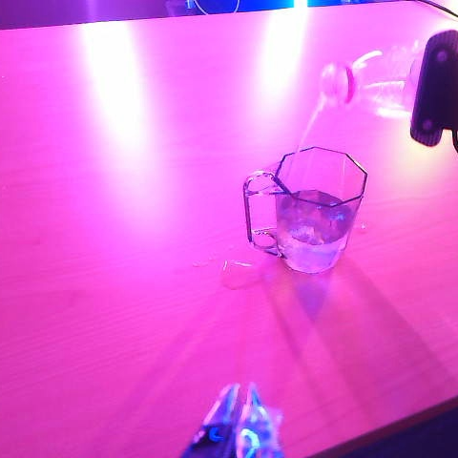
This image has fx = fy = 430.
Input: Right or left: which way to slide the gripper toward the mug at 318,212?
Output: right
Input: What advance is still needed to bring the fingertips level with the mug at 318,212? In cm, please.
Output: about 25.5 cm
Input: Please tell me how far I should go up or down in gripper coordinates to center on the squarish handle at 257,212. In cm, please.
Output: 13.8 cm down
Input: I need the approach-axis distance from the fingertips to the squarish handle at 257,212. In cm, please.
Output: about 36.9 cm
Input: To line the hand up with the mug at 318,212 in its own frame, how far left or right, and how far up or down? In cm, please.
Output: 3.4 cm right, then 8.1 cm down
